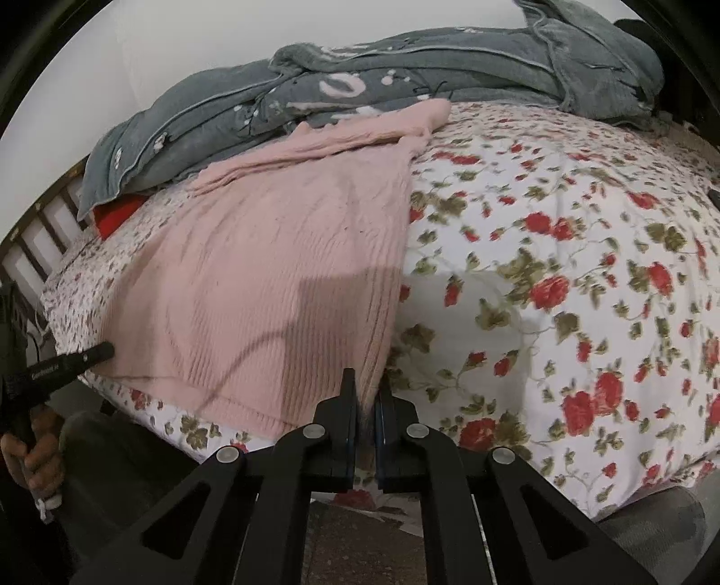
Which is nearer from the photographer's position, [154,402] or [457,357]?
[457,357]

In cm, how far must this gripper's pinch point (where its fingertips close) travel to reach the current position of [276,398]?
4.8

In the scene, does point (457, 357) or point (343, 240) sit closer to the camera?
point (457, 357)

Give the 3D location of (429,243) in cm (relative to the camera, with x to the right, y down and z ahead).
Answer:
(3.4, -3.3, 14.0)

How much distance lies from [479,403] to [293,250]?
13.3 centimetres

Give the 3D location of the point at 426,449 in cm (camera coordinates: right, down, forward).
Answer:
(1.7, 4.0, 6.9)

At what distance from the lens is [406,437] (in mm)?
75

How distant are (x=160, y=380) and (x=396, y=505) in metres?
0.19

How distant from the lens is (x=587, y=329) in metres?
0.10

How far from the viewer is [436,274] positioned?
0.428 ft

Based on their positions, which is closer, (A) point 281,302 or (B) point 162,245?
(A) point 281,302

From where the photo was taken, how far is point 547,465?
82mm

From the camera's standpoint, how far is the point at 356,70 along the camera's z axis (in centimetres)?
42.5

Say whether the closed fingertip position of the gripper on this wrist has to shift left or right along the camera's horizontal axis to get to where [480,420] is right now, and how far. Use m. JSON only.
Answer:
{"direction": "right", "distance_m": 0.048}

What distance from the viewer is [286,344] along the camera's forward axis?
14.1 centimetres

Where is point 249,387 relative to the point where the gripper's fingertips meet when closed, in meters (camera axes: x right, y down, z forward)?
(-0.065, 0.008, 0.009)

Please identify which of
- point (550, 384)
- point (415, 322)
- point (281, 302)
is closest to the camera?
point (550, 384)

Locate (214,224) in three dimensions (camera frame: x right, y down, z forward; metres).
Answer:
(-0.144, -0.079, 0.230)

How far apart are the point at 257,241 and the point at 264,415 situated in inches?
4.69

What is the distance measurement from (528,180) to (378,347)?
14.7cm

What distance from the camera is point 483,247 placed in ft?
0.42

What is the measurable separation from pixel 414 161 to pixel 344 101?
0.40 meters

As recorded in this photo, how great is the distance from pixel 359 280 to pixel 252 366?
75 mm

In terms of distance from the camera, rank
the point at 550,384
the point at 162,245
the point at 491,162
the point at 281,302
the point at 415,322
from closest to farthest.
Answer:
the point at 550,384 < the point at 415,322 < the point at 281,302 < the point at 491,162 < the point at 162,245

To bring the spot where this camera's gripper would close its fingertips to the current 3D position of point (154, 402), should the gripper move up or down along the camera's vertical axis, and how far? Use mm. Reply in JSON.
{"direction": "down", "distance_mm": 40}

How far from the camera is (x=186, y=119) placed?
472 millimetres

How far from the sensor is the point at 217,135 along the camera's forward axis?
521 millimetres
